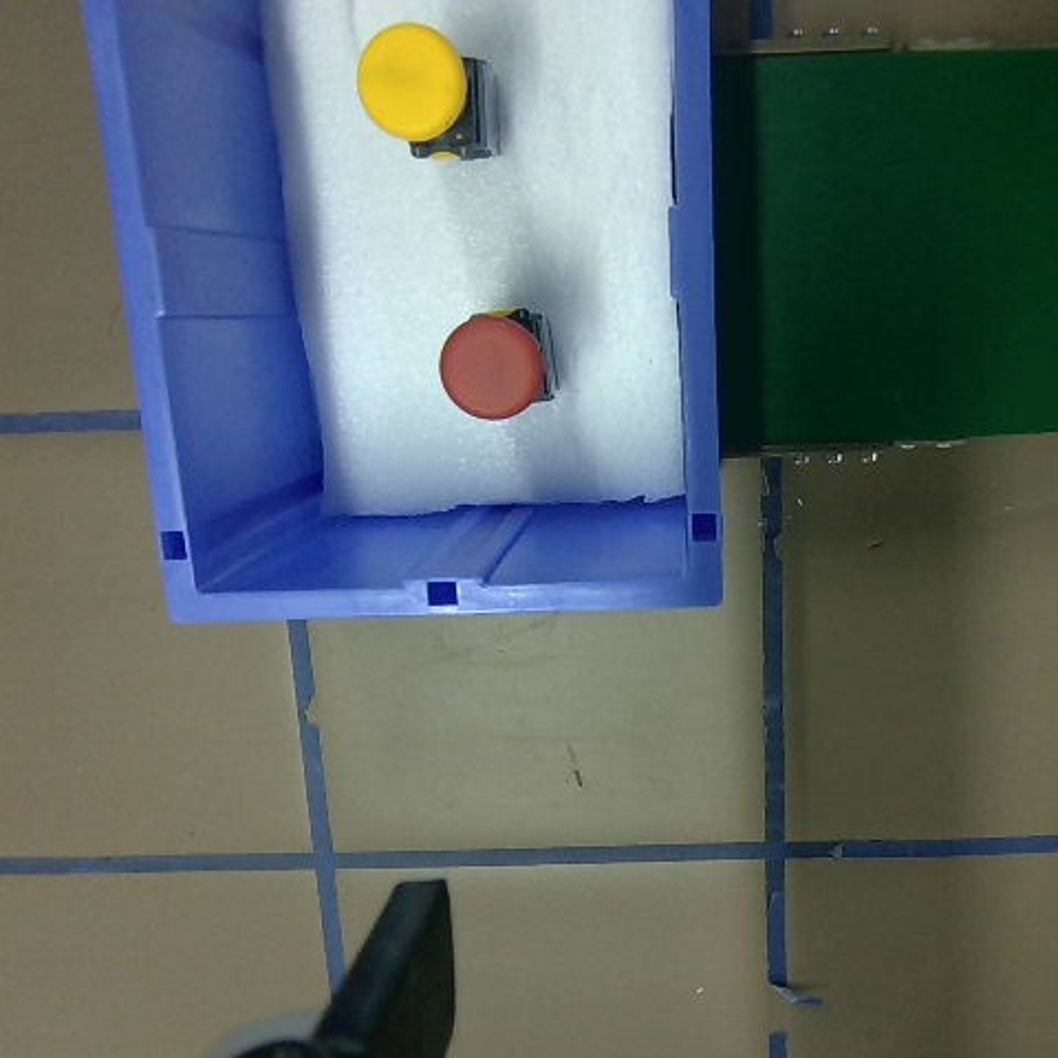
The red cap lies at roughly 37.6 cm from the camera.
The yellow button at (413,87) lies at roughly 35.7 cm from the camera.
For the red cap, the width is 3.7 cm.
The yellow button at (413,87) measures 3.9 cm across.
